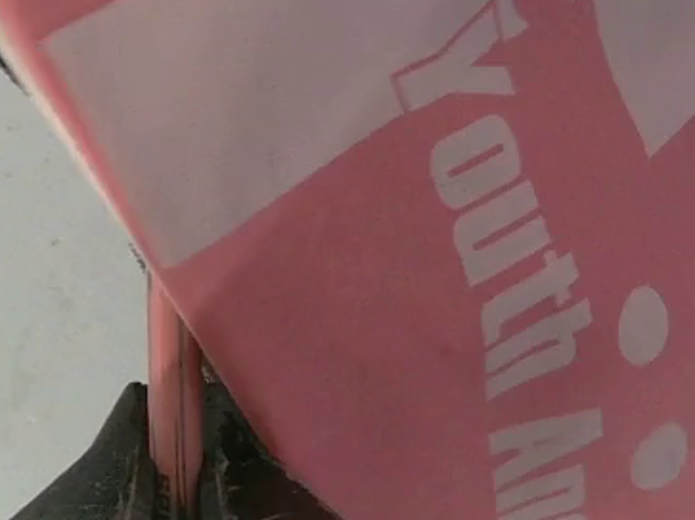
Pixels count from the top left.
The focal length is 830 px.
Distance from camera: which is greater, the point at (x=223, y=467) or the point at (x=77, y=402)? point at (x=77, y=402)
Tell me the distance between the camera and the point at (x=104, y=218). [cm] 32.0
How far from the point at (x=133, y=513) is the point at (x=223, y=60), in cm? 4.9
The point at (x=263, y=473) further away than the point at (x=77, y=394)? no
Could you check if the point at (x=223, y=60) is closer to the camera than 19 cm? yes
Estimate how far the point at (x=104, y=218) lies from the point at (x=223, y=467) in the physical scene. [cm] 24.1
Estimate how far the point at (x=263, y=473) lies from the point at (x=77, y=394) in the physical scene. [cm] 23.6
